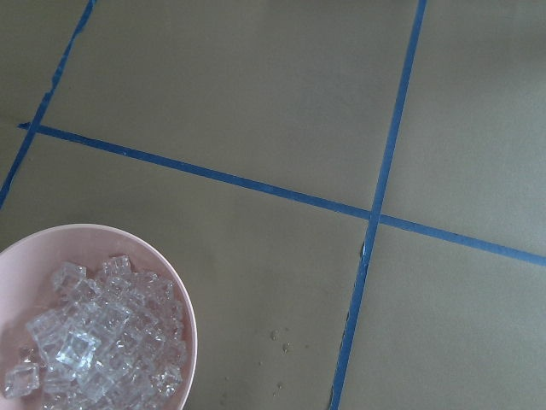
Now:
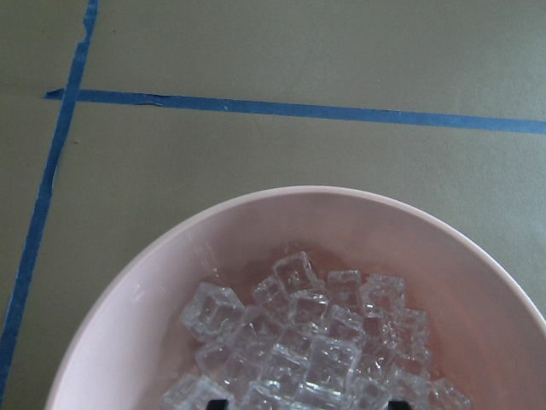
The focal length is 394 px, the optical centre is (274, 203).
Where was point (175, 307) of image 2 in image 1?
[46, 271]
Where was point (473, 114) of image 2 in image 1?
[281, 186]
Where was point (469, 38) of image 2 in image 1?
[298, 132]
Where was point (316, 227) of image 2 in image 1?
[122, 244]
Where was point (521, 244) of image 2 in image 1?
[281, 276]
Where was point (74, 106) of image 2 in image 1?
[34, 135]
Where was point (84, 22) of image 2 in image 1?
[52, 79]
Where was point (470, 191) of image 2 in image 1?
[261, 236]
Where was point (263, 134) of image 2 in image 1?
[143, 175]
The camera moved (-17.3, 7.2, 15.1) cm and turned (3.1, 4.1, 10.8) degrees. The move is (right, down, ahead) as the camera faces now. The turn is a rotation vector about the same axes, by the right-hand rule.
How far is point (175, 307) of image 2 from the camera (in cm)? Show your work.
Match in image 1: (46, 271)
Lens distortion: small
Corrected for the turn = (46, 271) rotated by (-3.1, -4.1, -10.8) degrees = (23, 344)
Shift in x = 23 - 175 = -152 px
Pixels from centre = 23 - 274 = -251 px
Depth = (focal length · move right - pixels from centre · move ahead) / shift = (394 · (-17.3) - (-251) · 15.1) / (-152) = (-6816.2 - (-3790.1)) / (-152) = -3026.1 / (-152) = 19.9 cm
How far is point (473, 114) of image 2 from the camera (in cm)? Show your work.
Match in image 1: (281, 186)
Lens distortion: small
Corrected for the turn = (281, 186) rotated by (-3.1, -4.1, -10.8) degrees = (252, 209)
Shift in x = 252 - 473 = -221 px
Pixels from centre = 252 - 274 = -22 px
Depth = (focal length · move right - pixels from centre · move ahead) / shift = (394 · (-17.3) - (-22) · 15.1) / (-221) = (-6816.2 - (-332.2)) / (-221) = -6484 / (-221) = 29.3 cm
